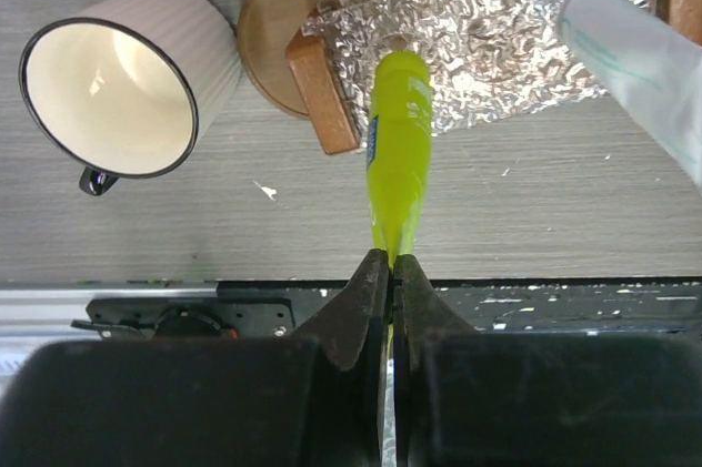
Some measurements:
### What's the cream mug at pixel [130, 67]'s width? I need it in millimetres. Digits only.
117

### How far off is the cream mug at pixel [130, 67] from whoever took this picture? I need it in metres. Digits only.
0.271

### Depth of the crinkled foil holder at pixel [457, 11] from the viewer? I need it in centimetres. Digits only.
22.6

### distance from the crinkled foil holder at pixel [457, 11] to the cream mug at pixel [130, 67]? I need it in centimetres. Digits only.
18.6

